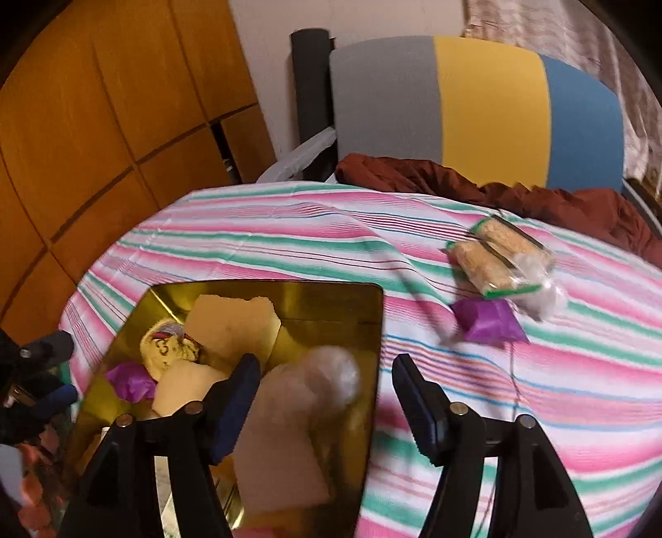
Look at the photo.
Query: Of point x=248, y=162 and point x=332, y=126, which sits deeper in the scene?
Result: point x=248, y=162
Query: Would point x=490, y=308 be farther from the viewpoint than point x=188, y=106? Yes or no?
Result: no
Query: Would point x=495, y=395 be more than 28cm from the camera in this shot? Yes or no?
Result: no
Query: Looking at this photo, is point x=246, y=472 farther from the camera than point x=341, y=313? Yes or no?
Result: no
Query: Distance, point x=188, y=106 to point x=332, y=126? Round it.
Result: 58cm
Query: I'd like to know the distance between point x=248, y=162 and point x=341, y=313. Round it.
Result: 112cm
